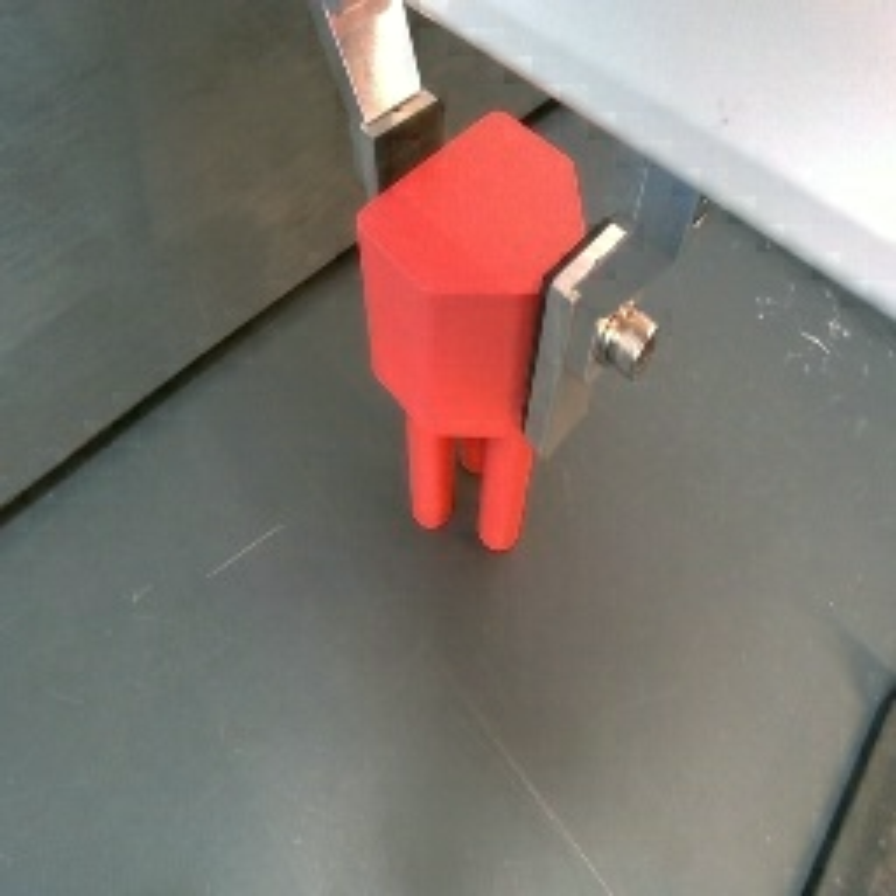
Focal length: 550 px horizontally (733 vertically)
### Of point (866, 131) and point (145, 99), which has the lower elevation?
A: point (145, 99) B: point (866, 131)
A: point (145, 99)

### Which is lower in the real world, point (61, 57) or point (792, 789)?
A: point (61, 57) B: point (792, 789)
B: point (792, 789)

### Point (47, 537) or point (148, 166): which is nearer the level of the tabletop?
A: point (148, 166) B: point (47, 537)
B: point (47, 537)

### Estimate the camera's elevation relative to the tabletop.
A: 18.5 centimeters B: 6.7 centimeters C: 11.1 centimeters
A: 18.5 centimeters

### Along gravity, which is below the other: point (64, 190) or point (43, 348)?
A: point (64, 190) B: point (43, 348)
B: point (43, 348)

